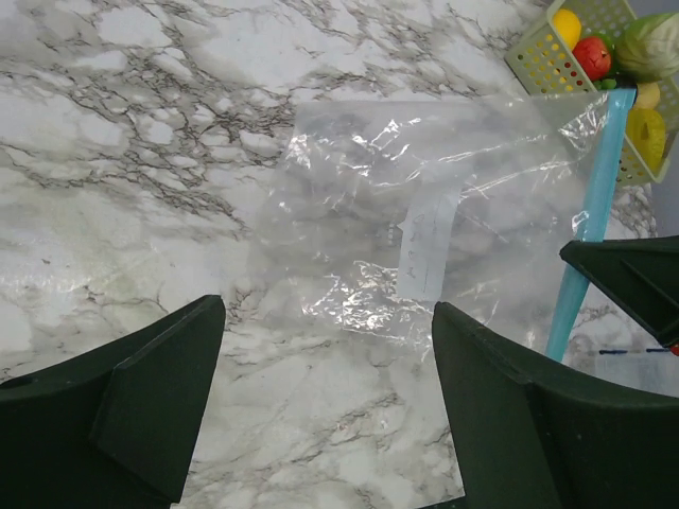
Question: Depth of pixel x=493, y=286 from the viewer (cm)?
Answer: It's about 52.2 centimetres away.

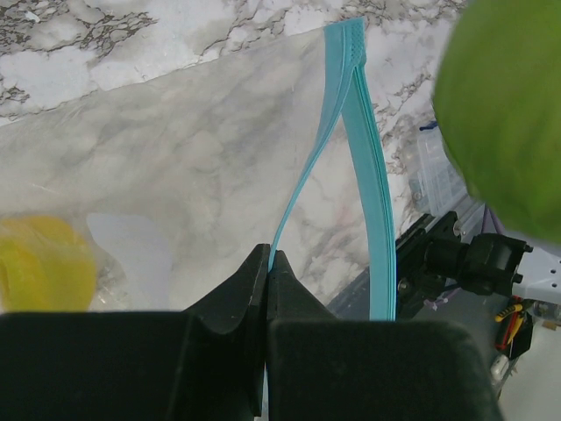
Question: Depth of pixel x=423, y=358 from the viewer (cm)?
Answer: It's about 3.0 centimetres away.

